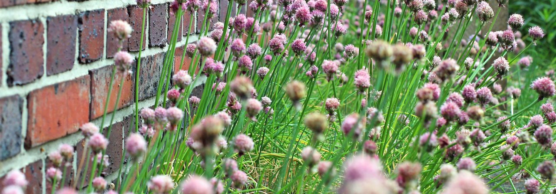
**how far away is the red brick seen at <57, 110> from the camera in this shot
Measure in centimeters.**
The depth is 94 centimeters.

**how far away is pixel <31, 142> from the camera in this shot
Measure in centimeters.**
The depth is 90 centimeters.

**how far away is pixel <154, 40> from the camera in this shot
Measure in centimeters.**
The depth is 118 centimeters.

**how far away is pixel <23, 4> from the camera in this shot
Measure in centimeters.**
The depth is 86 centimeters.

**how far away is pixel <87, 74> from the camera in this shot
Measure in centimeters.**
The depth is 99 centimeters.

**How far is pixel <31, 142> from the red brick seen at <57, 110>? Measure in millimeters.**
About 56 millimeters.

